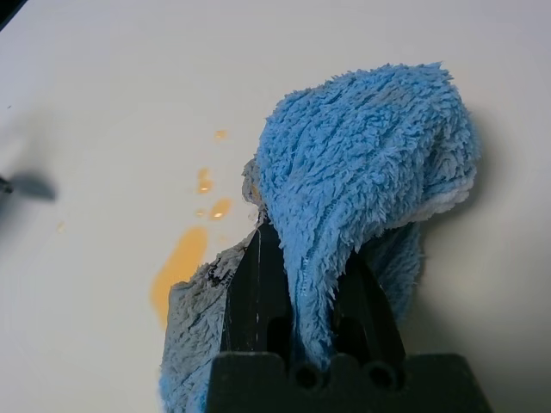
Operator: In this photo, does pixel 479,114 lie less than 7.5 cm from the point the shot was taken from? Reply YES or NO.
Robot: NO
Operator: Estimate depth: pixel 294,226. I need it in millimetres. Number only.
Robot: 91
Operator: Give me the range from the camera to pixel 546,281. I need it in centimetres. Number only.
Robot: 10.6
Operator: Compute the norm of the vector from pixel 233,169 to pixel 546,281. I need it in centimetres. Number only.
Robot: 14.2
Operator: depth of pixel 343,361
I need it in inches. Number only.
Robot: 2.5
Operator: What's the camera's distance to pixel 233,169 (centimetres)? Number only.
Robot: 18.7
